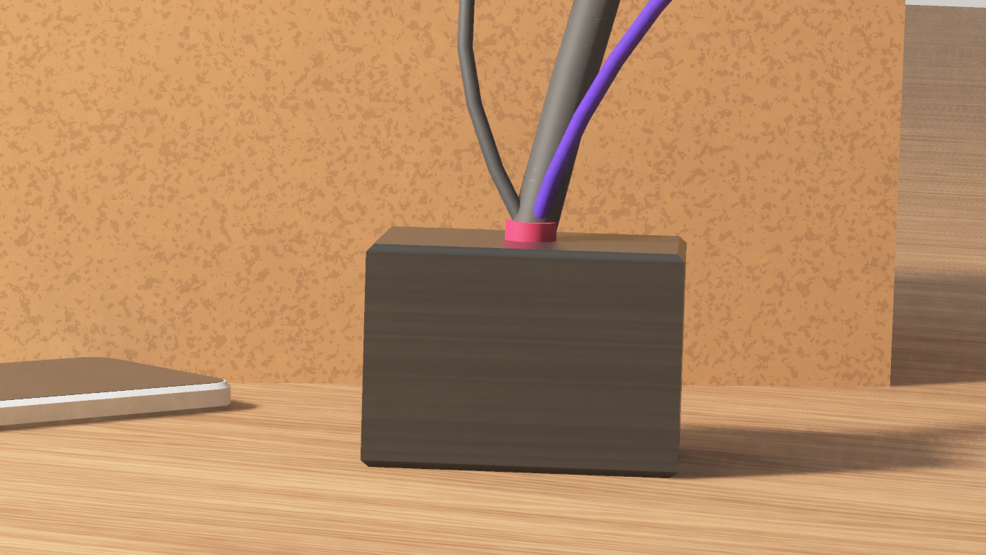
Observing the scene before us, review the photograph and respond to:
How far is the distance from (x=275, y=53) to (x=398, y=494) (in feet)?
0.772

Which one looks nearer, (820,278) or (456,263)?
(456,263)

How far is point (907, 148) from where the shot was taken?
2.358 m

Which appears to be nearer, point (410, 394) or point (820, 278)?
point (410, 394)

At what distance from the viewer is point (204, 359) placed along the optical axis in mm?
1151

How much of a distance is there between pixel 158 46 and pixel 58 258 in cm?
7.1

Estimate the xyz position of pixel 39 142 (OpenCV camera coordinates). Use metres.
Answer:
(-0.137, -0.041, 1.135)

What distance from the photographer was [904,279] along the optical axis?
1.535 metres

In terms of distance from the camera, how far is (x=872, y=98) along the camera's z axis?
3.871 feet

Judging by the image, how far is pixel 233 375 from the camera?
115.3 centimetres

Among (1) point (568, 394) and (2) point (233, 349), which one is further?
(2) point (233, 349)

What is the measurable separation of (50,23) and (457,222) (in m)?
0.139

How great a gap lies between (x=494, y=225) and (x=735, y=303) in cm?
8.1

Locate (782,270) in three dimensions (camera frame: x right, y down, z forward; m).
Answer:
(0.091, -0.002, 1.180)

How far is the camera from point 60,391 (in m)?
1.062

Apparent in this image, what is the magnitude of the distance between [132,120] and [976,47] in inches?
119.67

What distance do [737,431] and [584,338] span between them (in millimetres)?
110

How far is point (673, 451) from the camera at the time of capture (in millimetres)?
986

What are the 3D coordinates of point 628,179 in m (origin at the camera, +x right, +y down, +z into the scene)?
(0.042, -0.030, 1.169)

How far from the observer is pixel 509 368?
98.7 centimetres

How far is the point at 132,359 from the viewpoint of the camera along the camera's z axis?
1147mm
